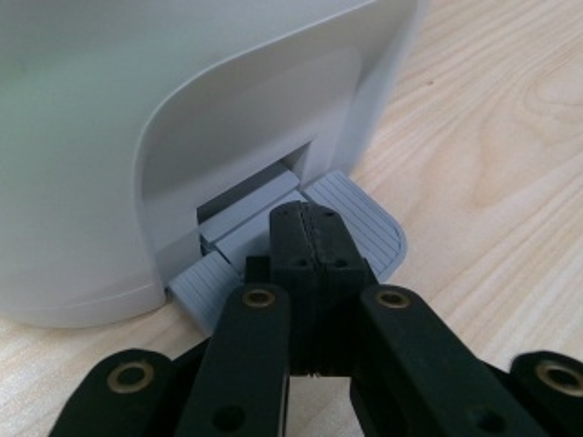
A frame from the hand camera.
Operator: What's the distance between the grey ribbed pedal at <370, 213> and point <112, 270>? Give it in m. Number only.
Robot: 0.079
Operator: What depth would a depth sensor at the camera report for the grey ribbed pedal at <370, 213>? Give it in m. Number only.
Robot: 0.128
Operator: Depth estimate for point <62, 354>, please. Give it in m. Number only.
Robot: 0.102
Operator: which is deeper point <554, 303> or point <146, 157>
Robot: point <554, 303>
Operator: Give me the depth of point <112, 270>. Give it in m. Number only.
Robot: 0.081
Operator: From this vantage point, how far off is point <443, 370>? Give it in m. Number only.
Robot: 0.053
